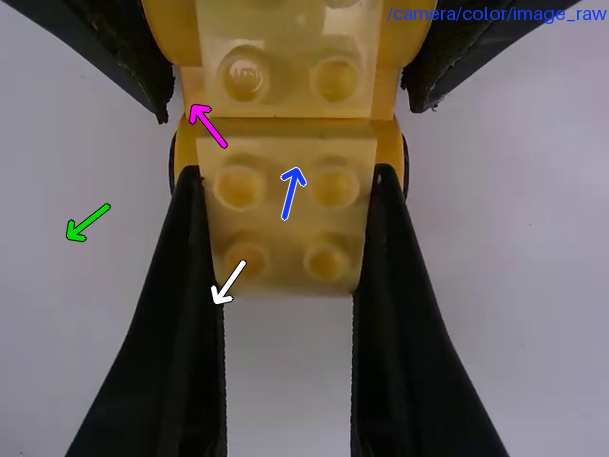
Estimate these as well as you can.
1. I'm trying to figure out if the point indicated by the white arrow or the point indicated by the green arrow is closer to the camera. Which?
the point indicated by the white arrow
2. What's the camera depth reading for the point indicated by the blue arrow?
0.071 m
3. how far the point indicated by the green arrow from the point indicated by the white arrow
0.084 m
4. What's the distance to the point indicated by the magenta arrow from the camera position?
0.086 m
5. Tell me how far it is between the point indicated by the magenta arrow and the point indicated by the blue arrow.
0.033 m
